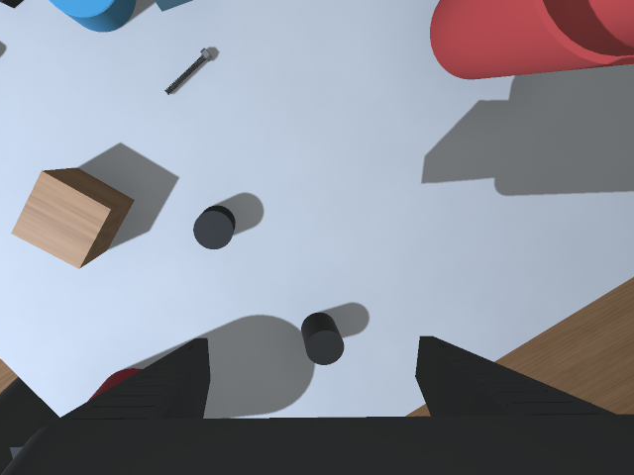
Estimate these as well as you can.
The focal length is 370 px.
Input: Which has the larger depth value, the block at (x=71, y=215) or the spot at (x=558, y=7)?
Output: The more distant is the spot at (x=558, y=7).
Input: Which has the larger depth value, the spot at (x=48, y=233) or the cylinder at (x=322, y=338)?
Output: The more distant is the cylinder at (x=322, y=338).
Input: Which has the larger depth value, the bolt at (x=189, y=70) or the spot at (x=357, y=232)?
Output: The more distant is the spot at (x=357, y=232).
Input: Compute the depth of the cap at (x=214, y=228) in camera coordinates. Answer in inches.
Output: The camera is 8.2 in from the cap at (x=214, y=228).
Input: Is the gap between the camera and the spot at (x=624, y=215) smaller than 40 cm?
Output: yes
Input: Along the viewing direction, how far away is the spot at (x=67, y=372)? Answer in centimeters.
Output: Depth: 23.8 cm.
